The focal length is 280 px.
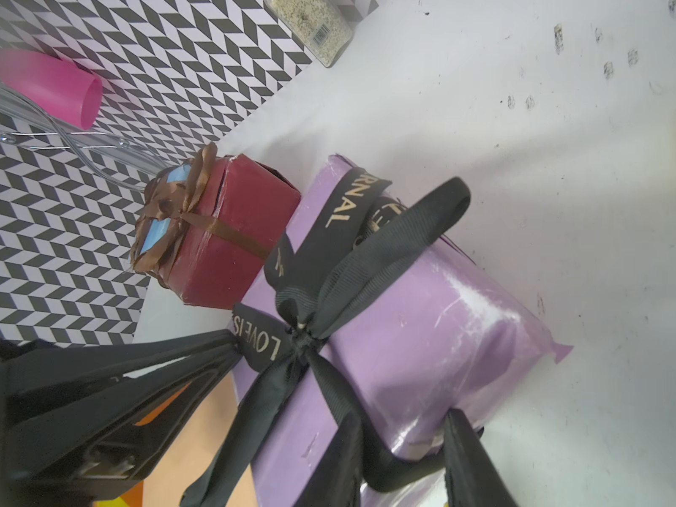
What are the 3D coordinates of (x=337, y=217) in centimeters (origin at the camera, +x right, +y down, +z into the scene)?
(0.1, -1.6, 14.1)

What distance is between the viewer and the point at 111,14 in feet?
1.492

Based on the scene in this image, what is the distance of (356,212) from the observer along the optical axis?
137 millimetres

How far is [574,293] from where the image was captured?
12.5cm

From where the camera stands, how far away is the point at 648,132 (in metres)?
0.123

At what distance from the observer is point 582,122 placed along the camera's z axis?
146 mm

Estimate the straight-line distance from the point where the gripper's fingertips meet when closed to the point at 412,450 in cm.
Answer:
0.9

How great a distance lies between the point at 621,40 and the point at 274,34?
1.326 feet

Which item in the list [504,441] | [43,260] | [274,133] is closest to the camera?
[504,441]

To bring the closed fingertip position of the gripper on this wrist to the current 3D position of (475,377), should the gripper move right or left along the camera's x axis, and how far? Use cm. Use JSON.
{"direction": "right", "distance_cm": 2.4}

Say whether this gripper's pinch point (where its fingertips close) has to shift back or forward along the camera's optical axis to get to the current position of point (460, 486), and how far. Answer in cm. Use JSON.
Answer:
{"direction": "back", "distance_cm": 2.9}

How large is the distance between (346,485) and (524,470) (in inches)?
4.40

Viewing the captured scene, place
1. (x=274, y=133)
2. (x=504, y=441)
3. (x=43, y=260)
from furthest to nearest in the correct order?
(x=43, y=260)
(x=274, y=133)
(x=504, y=441)

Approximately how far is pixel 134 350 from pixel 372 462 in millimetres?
133

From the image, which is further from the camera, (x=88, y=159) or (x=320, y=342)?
(x=88, y=159)

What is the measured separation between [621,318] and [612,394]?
1.24 inches

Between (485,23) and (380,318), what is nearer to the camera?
(380,318)

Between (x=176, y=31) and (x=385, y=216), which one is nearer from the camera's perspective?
(x=385, y=216)

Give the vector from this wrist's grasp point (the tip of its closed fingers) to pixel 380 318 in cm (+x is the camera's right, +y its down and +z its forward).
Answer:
(-0.2, -3.0, 1.4)

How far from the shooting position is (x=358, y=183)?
0.152 meters

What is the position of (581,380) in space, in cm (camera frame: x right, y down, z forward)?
(11.2, 5.4, 11.4)

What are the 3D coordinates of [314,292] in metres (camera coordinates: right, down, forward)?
(-0.009, 0.016, 0.121)

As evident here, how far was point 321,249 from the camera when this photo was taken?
133mm

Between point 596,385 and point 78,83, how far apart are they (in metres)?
0.755

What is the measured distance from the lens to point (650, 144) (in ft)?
0.396

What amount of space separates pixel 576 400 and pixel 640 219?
0.281 ft

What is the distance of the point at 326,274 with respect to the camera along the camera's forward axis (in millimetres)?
122
